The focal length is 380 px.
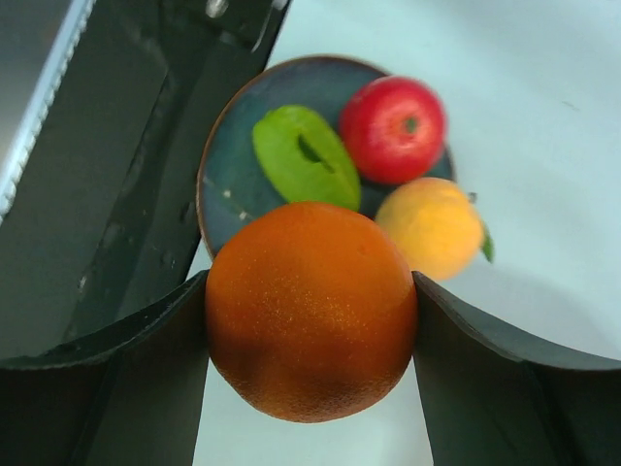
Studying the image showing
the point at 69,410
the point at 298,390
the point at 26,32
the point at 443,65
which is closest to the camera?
the point at 69,410

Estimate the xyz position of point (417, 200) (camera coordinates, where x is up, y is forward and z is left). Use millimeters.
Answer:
(25, 266, -72)

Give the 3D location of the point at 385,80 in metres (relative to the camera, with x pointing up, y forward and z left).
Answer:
(0.107, 0.260, -0.049)

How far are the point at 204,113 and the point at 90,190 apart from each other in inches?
3.82

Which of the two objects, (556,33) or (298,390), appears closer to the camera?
(298,390)

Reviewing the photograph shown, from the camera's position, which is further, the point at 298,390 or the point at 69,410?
the point at 298,390

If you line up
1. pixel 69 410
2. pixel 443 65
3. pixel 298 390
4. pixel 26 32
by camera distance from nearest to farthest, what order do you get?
1. pixel 69 410
2. pixel 298 390
3. pixel 26 32
4. pixel 443 65

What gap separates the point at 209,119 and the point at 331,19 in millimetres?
136

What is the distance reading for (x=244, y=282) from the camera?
0.367 feet

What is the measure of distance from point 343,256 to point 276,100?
201 mm

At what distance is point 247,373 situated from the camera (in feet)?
0.371

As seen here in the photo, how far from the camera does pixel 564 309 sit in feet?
1.364

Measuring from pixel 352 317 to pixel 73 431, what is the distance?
71 mm

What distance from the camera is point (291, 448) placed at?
1.039 feet

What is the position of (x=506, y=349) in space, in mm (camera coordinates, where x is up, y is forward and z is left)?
(-22, 74, -38)

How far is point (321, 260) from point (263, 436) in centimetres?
25.4

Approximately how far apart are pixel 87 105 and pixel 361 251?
23.8cm

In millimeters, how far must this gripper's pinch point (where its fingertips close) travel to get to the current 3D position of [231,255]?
41

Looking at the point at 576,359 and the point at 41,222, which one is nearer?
the point at 576,359

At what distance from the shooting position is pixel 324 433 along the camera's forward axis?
12.84 inches

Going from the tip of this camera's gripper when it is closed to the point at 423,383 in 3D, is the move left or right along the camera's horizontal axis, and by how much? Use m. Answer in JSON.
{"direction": "right", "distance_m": 0.036}

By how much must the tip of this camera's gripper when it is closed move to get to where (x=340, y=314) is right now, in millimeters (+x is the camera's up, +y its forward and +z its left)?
(-6, -40, -8)

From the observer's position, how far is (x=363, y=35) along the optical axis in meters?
0.326

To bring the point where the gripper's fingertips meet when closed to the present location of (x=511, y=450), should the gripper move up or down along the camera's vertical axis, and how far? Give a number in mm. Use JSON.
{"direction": "down", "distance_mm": 24}

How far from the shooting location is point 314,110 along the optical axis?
294 millimetres

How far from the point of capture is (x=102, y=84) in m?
0.259

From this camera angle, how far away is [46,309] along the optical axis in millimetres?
253
